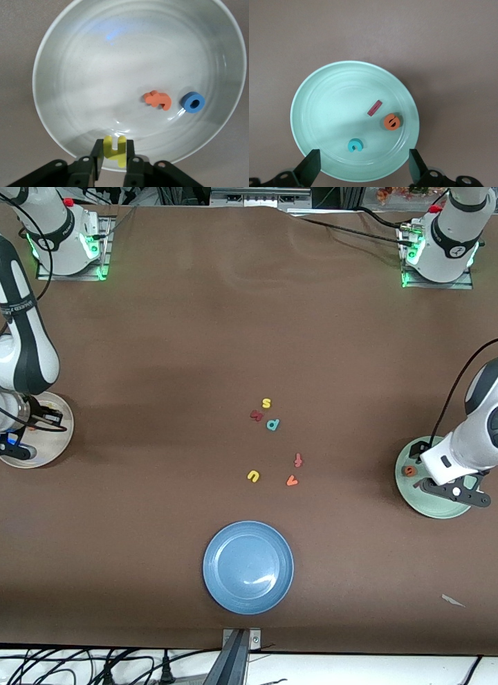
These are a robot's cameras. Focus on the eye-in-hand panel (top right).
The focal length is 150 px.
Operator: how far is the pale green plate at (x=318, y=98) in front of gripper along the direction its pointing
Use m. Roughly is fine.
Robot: Around 0.08 m.
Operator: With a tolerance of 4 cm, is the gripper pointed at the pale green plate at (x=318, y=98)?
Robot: No.
